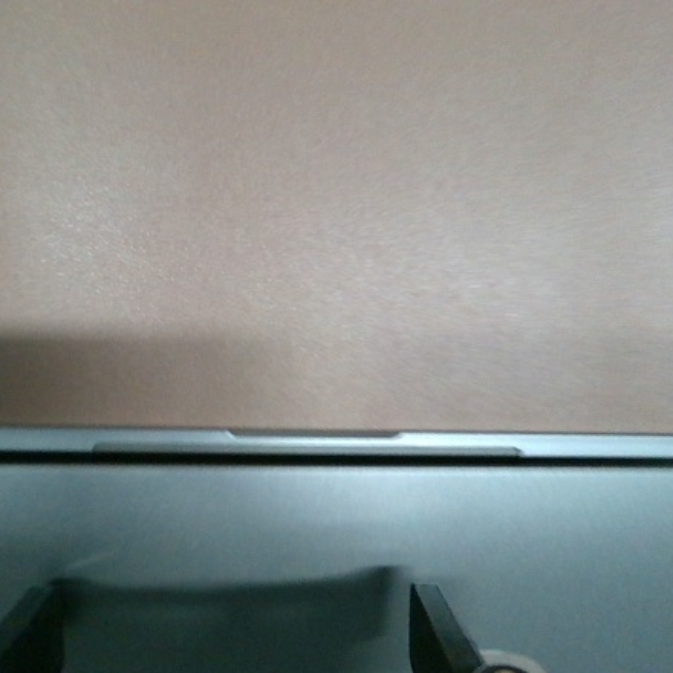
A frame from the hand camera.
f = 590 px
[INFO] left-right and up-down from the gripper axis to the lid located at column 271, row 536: right by 9 mm; up by 17 mm
